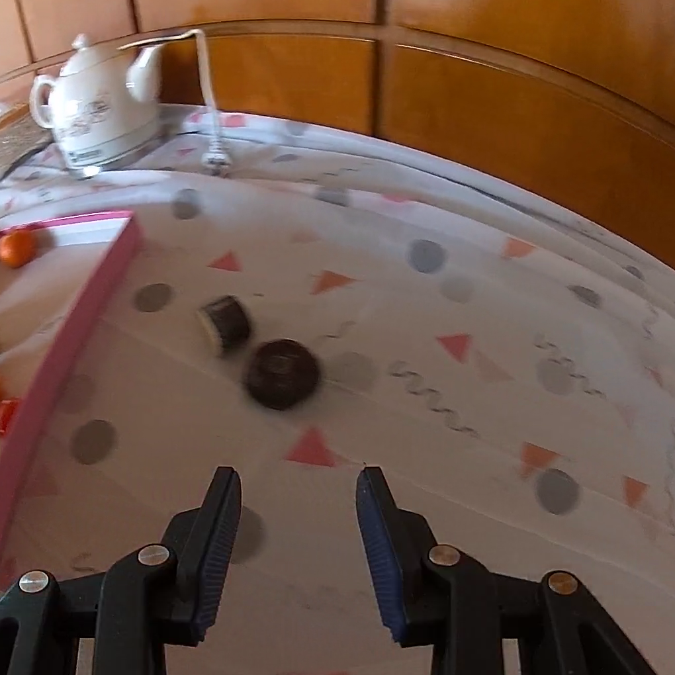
With image x growing to the right, if the target is the dark round fruit seen at (282,374) and the gripper is at the red tomato seen at (2,416), is the error (target x minus gripper x) negative or positive? positive
Would a gripper starting at the left edge of the image have more or less risk of hitting the cloth seen at (543,392) than one at the right edge? less
Putting the dark round fruit seen at (282,374) into the spot the red tomato seen at (2,416) currently occupies means moving it which way in the image, left or right? left
Is the part of the pink-rimmed tray seen at (47,306) lost if only the left half of the frame is kept? no
